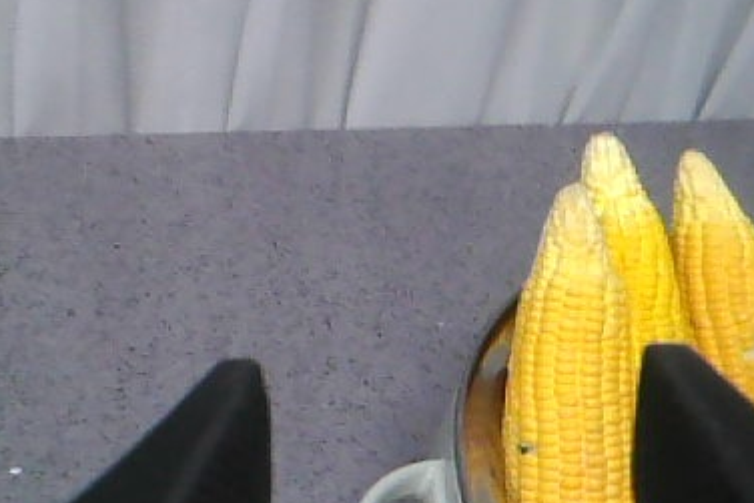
Q: Is the target, the corn at x=720, y=259, left or right of where the fingers are?
A: right
B: left
A: A
Q: Would the hand remain short of the corn at x=720, y=259 following a 0.2 meters forward move along its axis?
A: Yes
B: No
A: A
